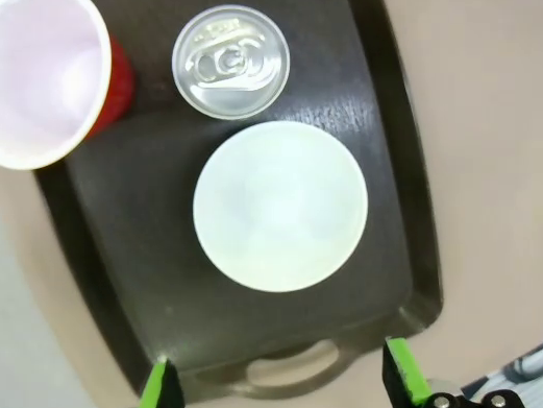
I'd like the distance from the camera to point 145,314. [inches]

11.8in

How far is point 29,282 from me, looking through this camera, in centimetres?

28.3cm

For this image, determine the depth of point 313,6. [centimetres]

26.2cm

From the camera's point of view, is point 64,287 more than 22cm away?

yes

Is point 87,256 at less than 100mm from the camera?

no

